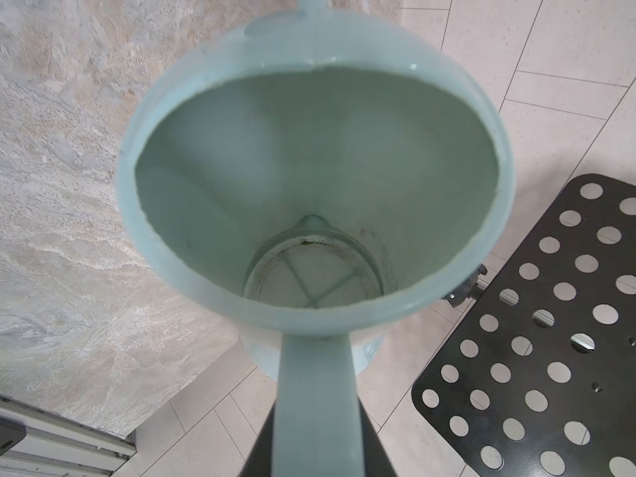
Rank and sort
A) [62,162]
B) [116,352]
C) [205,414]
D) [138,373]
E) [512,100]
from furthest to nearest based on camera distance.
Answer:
[205,414] > [512,100] > [138,373] > [116,352] > [62,162]

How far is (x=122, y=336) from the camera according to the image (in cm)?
35.9

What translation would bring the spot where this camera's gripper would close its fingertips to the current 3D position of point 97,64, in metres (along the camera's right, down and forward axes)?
(-0.190, -0.195, 0.144)

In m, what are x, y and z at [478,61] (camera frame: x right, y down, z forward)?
(0.258, -0.264, 0.446)

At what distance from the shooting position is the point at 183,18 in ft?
0.873

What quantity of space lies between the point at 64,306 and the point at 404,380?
0.561 metres

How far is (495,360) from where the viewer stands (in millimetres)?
355

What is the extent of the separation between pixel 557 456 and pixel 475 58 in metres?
0.527

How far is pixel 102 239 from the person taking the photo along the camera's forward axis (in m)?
0.294

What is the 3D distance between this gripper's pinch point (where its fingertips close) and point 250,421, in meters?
0.516

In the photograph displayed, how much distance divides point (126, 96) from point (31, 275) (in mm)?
191

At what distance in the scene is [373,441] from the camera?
0.065 meters

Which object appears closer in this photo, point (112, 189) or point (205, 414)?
point (112, 189)

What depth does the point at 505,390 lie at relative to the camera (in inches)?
13.36

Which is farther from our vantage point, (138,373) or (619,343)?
(138,373)

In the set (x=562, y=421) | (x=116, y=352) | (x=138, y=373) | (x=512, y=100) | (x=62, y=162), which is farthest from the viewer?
(x=512, y=100)

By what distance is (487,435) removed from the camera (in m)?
0.332

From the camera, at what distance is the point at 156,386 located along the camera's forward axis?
44.3 centimetres

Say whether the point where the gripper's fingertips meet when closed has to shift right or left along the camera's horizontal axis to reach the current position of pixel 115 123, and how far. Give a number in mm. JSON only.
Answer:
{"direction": "left", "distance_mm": 196}

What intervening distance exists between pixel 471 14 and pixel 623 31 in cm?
18.1

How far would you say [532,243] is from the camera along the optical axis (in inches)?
15.00

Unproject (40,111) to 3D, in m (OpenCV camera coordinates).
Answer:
(-0.230, -0.098, 0.224)

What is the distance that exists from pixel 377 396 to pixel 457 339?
8.98 inches

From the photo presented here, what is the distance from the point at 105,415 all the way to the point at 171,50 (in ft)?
1.582

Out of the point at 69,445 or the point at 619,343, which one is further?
the point at 69,445

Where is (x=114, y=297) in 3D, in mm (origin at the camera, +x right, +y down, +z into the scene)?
(-256, 69, 330)

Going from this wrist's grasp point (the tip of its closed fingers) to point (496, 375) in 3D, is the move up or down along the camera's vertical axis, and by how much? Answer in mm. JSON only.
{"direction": "down", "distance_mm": 115}
